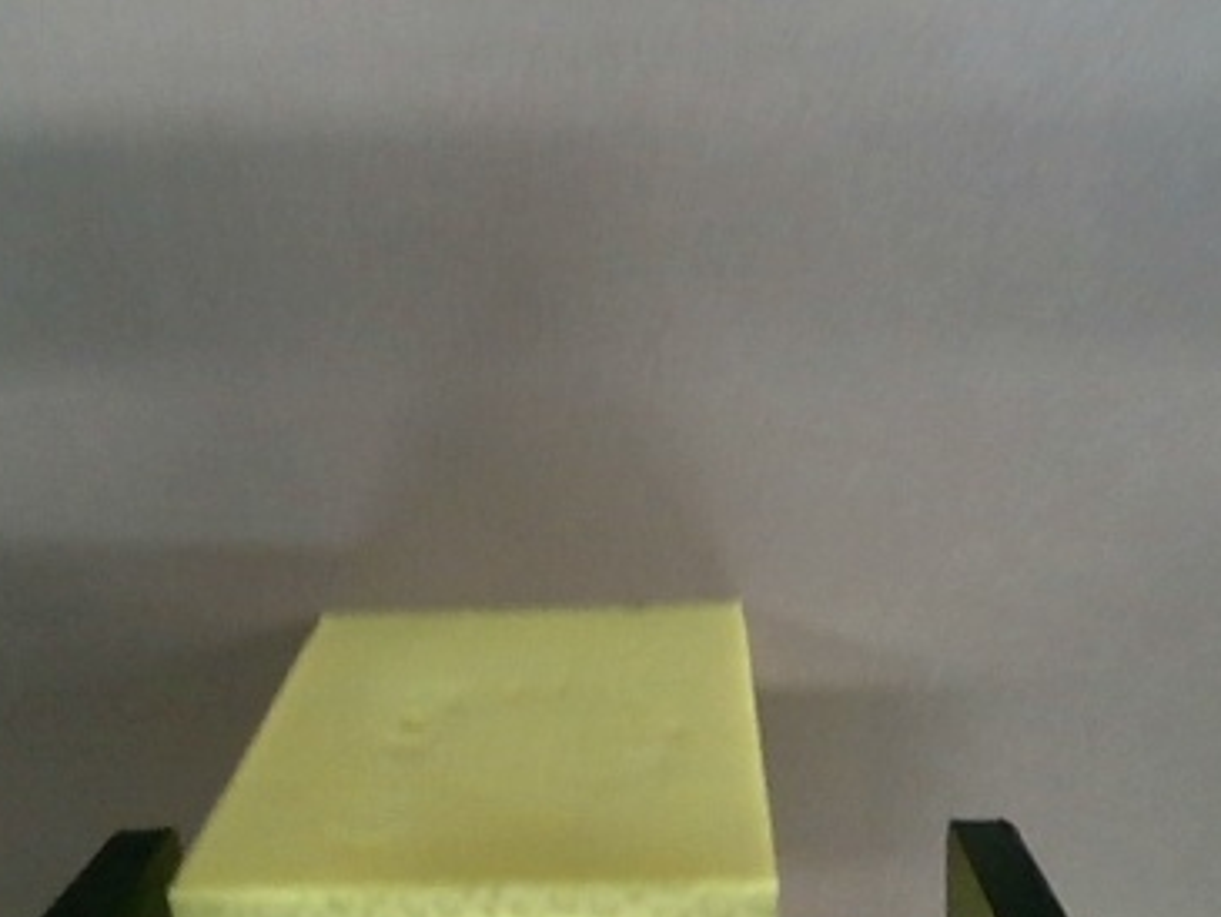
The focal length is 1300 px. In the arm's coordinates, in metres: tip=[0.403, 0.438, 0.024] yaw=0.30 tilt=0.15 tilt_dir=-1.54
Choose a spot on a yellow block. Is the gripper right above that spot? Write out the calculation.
Yellow block: pixel (496, 878)
Where the gripper would land: (568, 848)
Error right in the picture ~ -0.003 m
Error up in the picture ~ 0.024 m (as if seen from straight overhead; perspective puts the point's pixel below the landing spot)
Picture right, in the arm's axes = (cos(yaw), sin(yaw)) = (cos(0.30), sin(0.30)) = (0.955, 0.296)
Picture up, in the arm's axes = (-sin(yaw), cos(yaw)) = (-0.296, 0.955)
Move = error right * picture right + error up * picture up = -0.003 * (0.955, 0.296) + 0.024 * (-0.296, 0.955) = (-0.010, 0.022) m
Target = tip + move = (0.403, 0.438) + (-0.010, 0.022) = (0.393, 0.460) m
Distance to move = sqrt((-0.010)**2 + 0.022**2) = 0.024 m
Lined up (within 0.02 m)? 0.024 >= 0.02, so no
